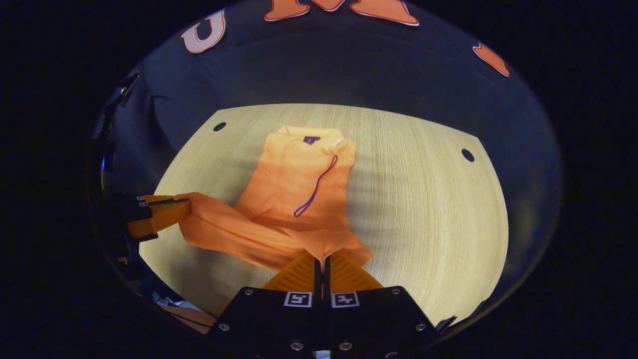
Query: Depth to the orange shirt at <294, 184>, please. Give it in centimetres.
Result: 30.3 centimetres or so.
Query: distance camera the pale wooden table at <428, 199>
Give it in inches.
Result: About 10.5 inches.
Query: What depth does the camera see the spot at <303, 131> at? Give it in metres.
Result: The camera is 0.395 metres from the spot at <303, 131>.
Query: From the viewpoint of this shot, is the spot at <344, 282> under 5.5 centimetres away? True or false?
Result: false
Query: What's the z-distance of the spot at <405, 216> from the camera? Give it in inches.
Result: 10.0 inches from the camera.
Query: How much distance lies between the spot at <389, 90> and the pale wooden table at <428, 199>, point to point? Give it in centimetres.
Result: Roughly 35.3 centimetres.
